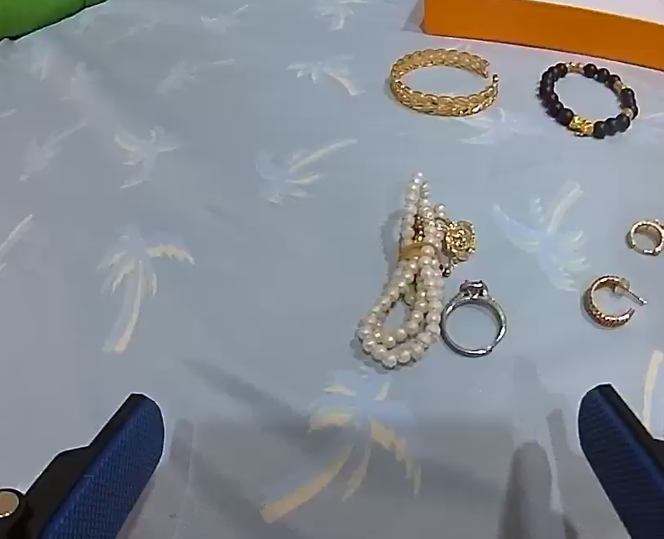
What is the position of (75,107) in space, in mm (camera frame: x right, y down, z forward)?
(-165, -100, 283)

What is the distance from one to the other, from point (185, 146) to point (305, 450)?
0.162 metres

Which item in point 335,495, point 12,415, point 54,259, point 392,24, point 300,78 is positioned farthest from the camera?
point 392,24

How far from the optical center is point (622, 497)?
0.274 ft

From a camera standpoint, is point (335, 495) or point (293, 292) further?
point (293, 292)

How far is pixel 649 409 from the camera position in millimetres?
124

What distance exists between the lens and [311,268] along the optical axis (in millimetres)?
175

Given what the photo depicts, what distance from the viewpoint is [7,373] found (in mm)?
158

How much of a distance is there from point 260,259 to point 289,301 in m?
0.023

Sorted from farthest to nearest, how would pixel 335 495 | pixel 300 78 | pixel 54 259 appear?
pixel 300 78, pixel 54 259, pixel 335 495

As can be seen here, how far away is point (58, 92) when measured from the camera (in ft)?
0.996

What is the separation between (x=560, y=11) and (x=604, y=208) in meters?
0.152

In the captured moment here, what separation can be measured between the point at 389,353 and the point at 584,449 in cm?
6.2

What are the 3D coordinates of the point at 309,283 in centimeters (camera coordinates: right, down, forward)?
(-0.8, 0.5, 17.2)

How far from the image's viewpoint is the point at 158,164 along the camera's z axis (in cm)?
22.8

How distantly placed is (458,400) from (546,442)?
0.028 meters

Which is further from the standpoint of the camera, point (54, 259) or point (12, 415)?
point (54, 259)

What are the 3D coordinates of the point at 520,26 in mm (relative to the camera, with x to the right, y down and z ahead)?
(113, -148, 269)

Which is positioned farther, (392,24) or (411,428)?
(392,24)

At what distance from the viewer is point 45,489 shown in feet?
0.244

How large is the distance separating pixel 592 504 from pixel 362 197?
0.137 metres

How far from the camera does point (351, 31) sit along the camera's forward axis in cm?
30.8

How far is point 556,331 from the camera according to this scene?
14.7 centimetres
